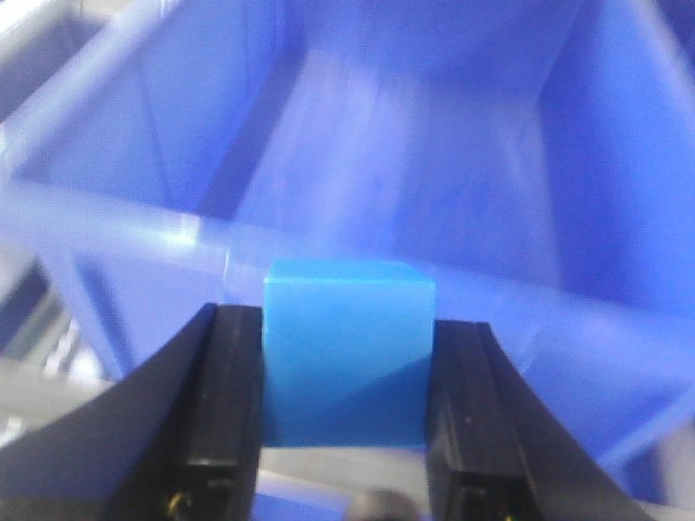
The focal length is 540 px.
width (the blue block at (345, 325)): 3 cm
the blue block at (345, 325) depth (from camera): 10 cm
